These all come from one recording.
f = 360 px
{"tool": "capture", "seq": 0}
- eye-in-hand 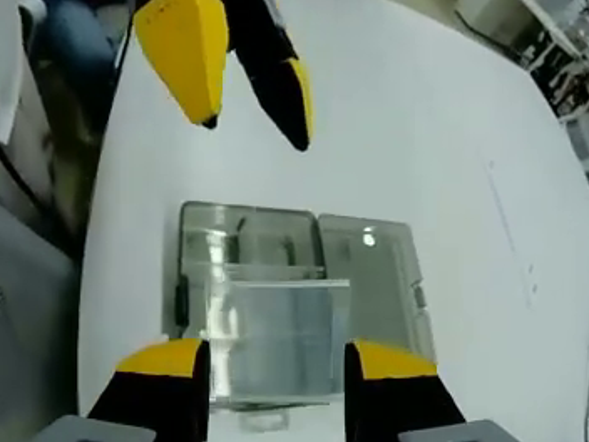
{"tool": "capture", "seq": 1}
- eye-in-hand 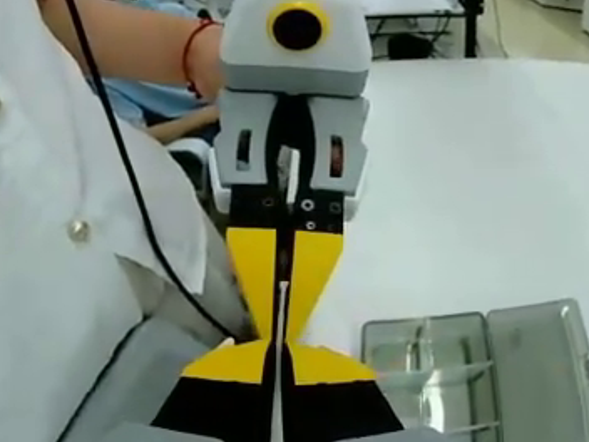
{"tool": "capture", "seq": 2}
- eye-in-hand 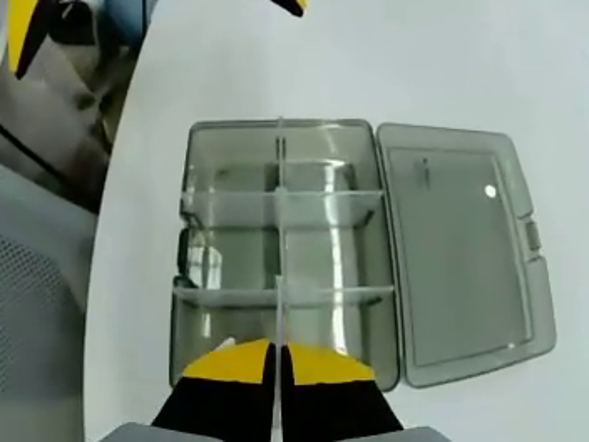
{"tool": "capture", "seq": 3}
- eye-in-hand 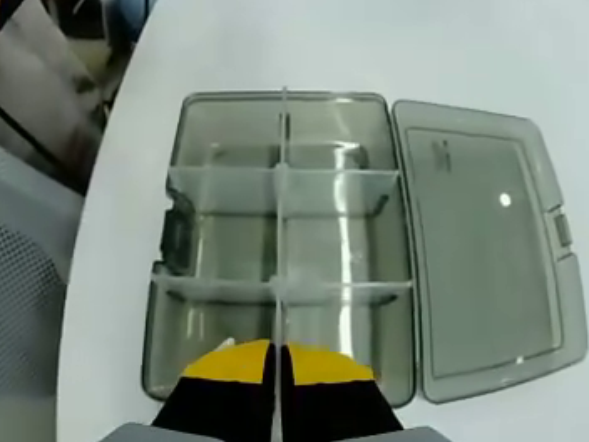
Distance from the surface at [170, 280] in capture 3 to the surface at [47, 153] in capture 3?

14.6 cm.

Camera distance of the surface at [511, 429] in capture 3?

15.9 cm.

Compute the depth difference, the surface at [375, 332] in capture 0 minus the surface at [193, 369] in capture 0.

21.8 cm.

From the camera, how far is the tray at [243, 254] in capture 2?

23.1 cm.

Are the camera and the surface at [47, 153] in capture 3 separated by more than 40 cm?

No.

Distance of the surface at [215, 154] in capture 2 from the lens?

23.2 cm.

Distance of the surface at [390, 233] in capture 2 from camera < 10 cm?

No.

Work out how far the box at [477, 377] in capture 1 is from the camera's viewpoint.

27.7 cm.

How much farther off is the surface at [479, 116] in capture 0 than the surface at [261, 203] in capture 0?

27.7 cm.

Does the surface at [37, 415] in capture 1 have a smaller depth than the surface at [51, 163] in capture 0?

Yes.

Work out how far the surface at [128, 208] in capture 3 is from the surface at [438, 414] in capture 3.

22.7 cm.

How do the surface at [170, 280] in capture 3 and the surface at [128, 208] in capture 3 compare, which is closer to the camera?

The surface at [170, 280] in capture 3.

